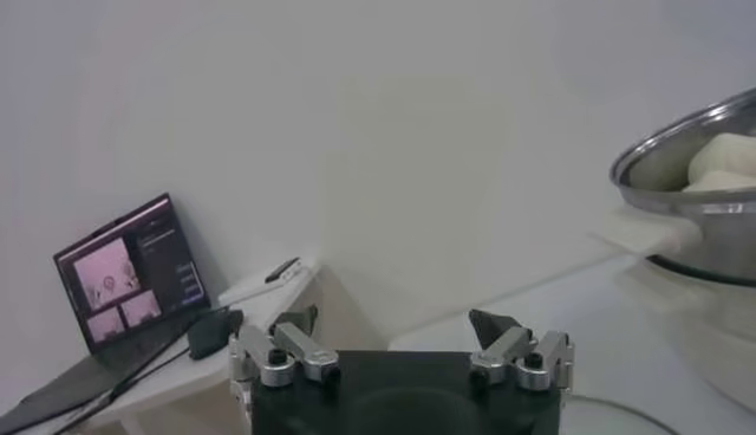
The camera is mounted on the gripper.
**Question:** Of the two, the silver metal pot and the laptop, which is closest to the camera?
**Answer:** The silver metal pot.

